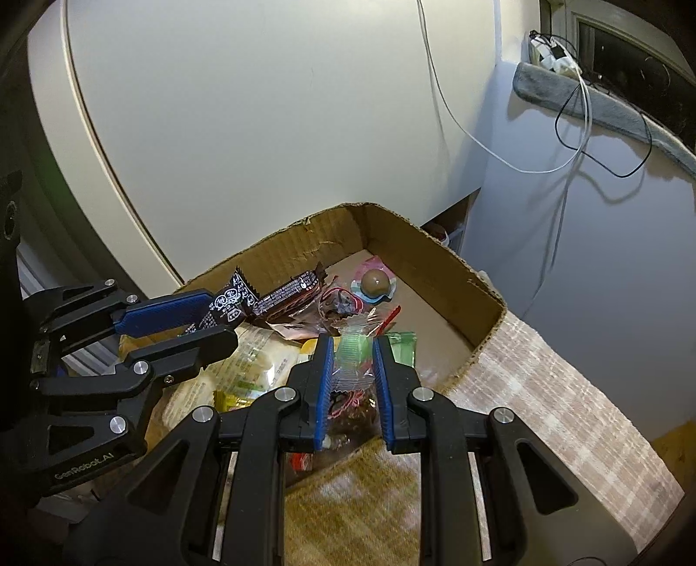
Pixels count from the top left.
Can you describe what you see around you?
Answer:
I see an open container holding assorted wrapped snacks and packets, resting on a fabric-covered surface. Black gripper arms reach in from the left and the bottom of the view. Behind are a large pale panel, a wall with hanging cables, and part of a window.
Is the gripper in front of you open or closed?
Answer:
Its blue-lined fingers are partly open, with a gap between them.
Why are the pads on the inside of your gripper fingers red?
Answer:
They aren't red; the pads on the inside of the fingers are blue.
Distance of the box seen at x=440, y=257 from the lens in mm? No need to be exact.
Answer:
approximately 193 millimeters
